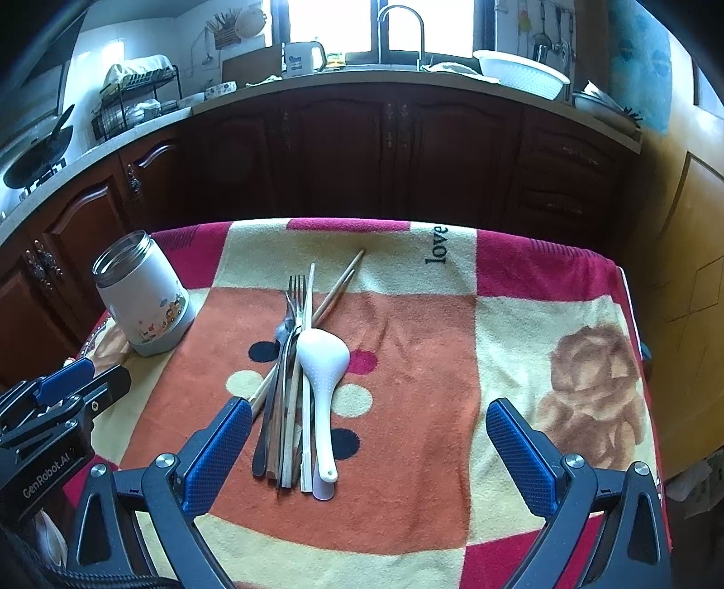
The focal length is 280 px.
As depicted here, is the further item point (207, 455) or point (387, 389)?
point (387, 389)

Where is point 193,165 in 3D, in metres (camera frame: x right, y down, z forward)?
(-0.711, -0.651, 0.866)

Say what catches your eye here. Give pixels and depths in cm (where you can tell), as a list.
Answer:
- yellow wall (688, 254)
- jar (140, 299): 22.5 cm
- white bowl (521, 75)
- dish rack (132, 98)
- fork (297, 295): 29.5 cm
- patterned blanket (416, 363): 26.4 cm

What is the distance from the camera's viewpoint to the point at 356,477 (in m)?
0.195

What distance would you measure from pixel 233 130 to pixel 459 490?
3.904 ft

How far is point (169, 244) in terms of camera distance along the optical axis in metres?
0.367

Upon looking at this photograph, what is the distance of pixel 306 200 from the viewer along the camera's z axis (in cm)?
100.5

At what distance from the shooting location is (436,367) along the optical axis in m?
0.260

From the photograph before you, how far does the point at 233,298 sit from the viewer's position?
328 millimetres

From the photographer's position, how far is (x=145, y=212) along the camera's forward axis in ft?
2.293

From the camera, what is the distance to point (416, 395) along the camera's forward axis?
241mm

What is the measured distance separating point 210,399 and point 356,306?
185 millimetres

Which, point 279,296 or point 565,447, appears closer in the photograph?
point 565,447

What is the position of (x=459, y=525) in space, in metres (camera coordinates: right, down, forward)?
(0.072, 0.154, 0.161)

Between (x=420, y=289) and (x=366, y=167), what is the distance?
744 mm

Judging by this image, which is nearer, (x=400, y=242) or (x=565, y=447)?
(x=565, y=447)

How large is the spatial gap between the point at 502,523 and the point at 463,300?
232 mm

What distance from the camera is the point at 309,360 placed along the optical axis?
24.1 centimetres
